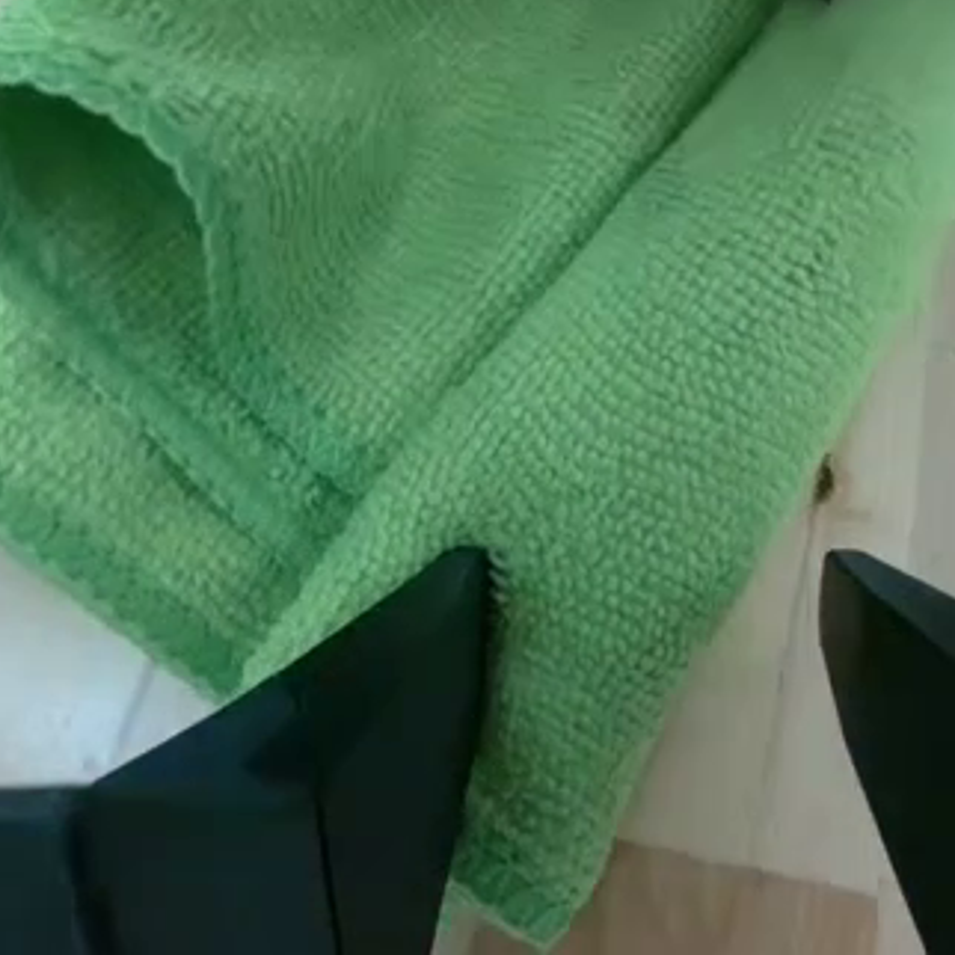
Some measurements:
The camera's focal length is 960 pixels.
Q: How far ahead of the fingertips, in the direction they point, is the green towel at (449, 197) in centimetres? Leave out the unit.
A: 4.0
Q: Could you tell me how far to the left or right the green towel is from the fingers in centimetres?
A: left 2.5
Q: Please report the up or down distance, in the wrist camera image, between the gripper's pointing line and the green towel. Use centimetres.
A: up 4.0
